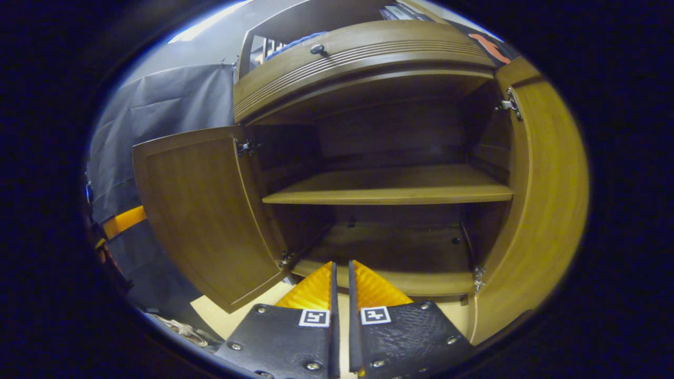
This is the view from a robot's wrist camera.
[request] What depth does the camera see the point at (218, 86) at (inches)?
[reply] Approximately 20.0 inches
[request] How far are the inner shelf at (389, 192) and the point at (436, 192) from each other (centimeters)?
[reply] Approximately 8.5 centimeters
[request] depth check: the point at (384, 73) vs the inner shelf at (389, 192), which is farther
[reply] The inner shelf at (389, 192)
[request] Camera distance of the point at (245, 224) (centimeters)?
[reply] Approximately 36.1 centimeters
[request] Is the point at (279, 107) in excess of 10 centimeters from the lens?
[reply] Yes
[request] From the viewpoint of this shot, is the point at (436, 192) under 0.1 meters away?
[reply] No
